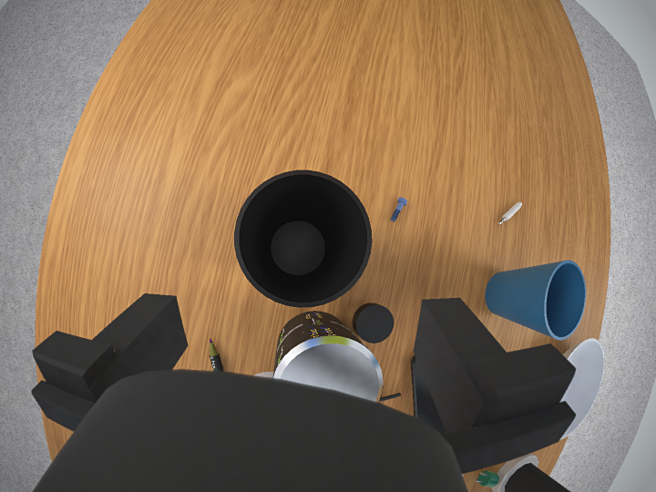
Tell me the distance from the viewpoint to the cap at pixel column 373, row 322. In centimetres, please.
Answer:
27.1 centimetres
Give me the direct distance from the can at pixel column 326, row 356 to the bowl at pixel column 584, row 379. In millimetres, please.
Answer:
481 millimetres
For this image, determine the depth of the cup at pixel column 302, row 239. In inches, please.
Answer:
11.0 inches
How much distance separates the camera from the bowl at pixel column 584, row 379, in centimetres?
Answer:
31.4 centimetres
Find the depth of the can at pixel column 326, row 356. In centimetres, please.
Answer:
17.1 centimetres
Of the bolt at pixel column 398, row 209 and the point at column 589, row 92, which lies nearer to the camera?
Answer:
The bolt at pixel column 398, row 209
